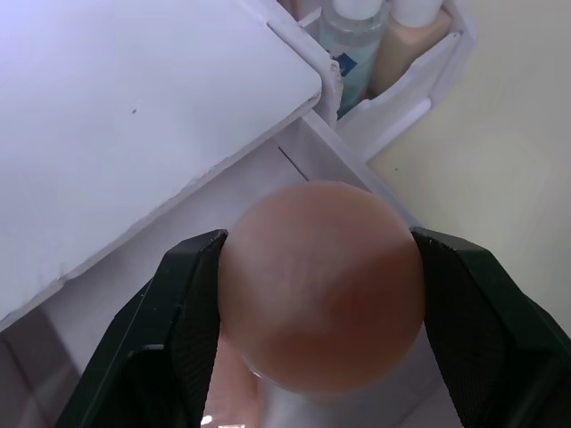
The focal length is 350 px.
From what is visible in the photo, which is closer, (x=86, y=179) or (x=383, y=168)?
(x=86, y=179)

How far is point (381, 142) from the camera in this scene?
0.23 metres

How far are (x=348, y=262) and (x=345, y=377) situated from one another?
25 millimetres

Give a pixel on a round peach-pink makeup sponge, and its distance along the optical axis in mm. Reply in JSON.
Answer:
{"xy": [319, 285], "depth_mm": 77}

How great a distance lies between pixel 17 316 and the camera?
0.09 metres

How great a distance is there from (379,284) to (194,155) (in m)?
0.06

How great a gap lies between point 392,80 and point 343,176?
9.6 cm

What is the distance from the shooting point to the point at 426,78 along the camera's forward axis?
0.21 meters

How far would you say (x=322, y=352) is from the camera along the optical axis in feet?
0.25

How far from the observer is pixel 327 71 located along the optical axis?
115mm

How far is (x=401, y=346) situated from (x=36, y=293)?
0.307 feet

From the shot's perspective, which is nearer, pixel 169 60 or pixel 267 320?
pixel 267 320

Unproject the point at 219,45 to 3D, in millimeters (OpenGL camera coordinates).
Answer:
(-22, 55, -118)

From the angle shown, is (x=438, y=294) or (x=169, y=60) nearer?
(x=438, y=294)

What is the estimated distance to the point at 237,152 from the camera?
105mm

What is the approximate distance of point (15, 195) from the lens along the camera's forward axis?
10.0 centimetres

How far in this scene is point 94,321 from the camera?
125 mm

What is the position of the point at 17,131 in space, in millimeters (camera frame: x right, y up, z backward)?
(-83, 24, -108)
